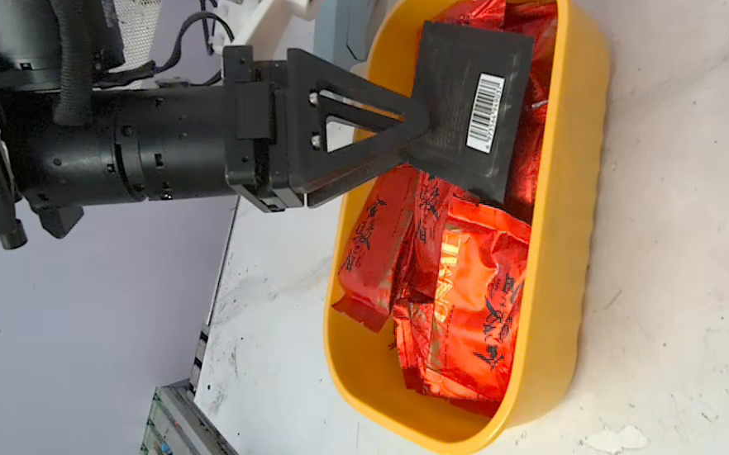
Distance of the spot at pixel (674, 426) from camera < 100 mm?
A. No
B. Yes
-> A. No
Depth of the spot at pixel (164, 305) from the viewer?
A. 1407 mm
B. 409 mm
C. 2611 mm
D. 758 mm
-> D. 758 mm
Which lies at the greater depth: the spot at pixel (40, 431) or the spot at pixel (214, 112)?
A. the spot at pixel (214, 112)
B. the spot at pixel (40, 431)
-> B. the spot at pixel (40, 431)
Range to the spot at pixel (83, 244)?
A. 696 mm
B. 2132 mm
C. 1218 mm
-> A. 696 mm
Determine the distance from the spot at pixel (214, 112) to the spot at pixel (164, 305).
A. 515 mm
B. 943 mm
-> A. 515 mm
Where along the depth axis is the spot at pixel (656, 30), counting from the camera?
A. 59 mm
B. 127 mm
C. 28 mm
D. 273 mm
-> D. 273 mm
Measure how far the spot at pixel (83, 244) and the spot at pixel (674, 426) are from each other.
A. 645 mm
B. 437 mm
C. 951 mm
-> A. 645 mm
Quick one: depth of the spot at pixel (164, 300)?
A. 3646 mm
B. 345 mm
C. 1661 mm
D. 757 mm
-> D. 757 mm
